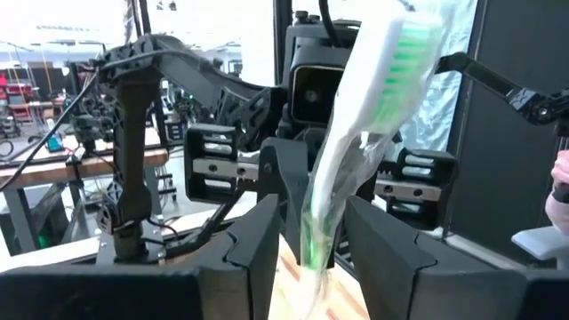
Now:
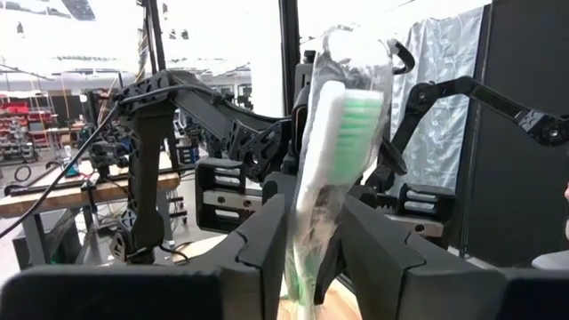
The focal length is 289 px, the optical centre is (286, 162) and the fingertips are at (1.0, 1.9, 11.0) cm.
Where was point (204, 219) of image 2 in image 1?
[194, 189]
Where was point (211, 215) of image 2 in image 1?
[201, 185]
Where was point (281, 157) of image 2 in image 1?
[275, 123]
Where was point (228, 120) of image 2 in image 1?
[215, 87]
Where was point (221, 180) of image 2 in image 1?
[212, 148]
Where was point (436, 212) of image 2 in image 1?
[433, 177]
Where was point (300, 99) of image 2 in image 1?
[299, 58]
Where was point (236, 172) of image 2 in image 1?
[228, 138]
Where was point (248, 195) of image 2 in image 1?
[242, 162]
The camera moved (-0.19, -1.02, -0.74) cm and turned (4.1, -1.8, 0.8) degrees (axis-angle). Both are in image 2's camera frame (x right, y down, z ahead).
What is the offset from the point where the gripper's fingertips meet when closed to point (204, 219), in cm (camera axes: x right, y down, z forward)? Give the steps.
Match in image 1: (194, 189)
Lens distortion: small
Corrected for the turn = (194, 189) rotated by (-4.1, 1.8, -0.8) degrees = (204, 211)
Disparity in y = 211 - 219 = -8 px, too small to triangulate
Depth by eye ≈ 22.5 cm
Right of the camera = (x - centre x) * depth / focal length = (204 - 286) * 22.5 / 289 = -6.4 cm
Down from the camera = (y - centre y) * depth / focal length = (219 - 162) * 22.5 / 289 = 4.4 cm
Offset = (right, down, depth) - fingertips = (-6.4, 4.4, 22.5) - (1.0, 1.9, 11.0) = (-7.4, 2.5, 11.5) cm
Between the fingers? no
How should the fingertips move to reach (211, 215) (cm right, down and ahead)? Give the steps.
Match in image 1: (201, 185)
Lens distortion: small
Corrected for the turn = (201, 185) rotated by (-4.1, 1.8, -0.8) degrees = (211, 207)
Disparity in y = 207 - 215 = -8 px, too small to triangulate
Depth by eye ≈ 22.7 cm
Right of the camera = (x - centre x) * depth / focal length = (211 - 286) * 22.7 / 289 = -5.9 cm
Down from the camera = (y - centre y) * depth / focal length = (215 - 162) * 22.7 / 289 = 4.2 cm
Offset = (right, down, depth) - fingertips = (-5.9, 4.2, 22.7) - (1.0, 1.9, 11.0) = (-6.9, 2.3, 11.7) cm
Between the fingers? no
